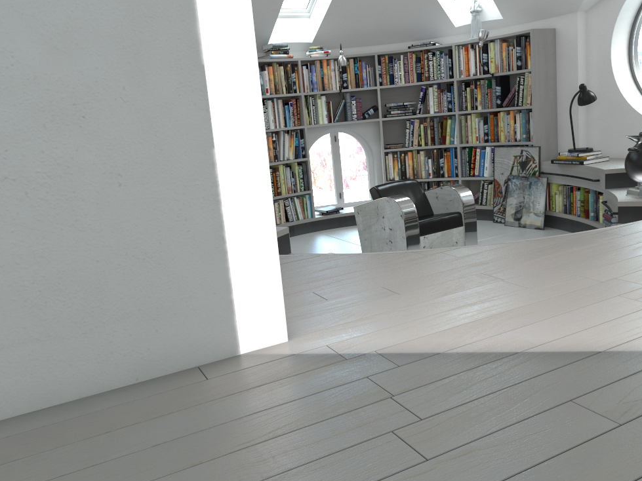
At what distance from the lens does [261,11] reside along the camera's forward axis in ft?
19.9

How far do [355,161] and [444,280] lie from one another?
3237cm

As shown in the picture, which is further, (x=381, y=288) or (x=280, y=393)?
(x=381, y=288)

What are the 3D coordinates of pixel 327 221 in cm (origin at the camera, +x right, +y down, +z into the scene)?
(8, -23, 711)

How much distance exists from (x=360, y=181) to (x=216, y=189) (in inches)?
1306

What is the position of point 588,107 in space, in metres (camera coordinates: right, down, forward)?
(2.78, -1.38, 5.98)

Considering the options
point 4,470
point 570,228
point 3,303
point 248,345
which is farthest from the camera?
point 570,228

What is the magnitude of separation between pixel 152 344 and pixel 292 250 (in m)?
4.53

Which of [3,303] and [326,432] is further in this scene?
[3,303]

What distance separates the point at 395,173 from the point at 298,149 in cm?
124

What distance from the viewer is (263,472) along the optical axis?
119cm

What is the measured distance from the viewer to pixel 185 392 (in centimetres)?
158

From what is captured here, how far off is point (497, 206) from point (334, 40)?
2764mm

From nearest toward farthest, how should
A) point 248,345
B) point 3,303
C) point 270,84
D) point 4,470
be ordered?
point 4,470
point 3,303
point 248,345
point 270,84

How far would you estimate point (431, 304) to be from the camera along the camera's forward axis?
208 centimetres

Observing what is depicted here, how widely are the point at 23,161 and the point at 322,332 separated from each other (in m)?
1.01

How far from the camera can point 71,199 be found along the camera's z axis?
4.97 ft

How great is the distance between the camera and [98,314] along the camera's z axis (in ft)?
5.22

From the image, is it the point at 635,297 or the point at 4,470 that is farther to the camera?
the point at 635,297

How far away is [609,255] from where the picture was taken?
8.08 feet

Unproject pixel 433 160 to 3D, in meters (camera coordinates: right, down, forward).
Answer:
(1.36, -0.96, 6.99)

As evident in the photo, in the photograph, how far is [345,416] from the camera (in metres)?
1.38

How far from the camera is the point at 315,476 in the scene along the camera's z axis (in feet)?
3.82
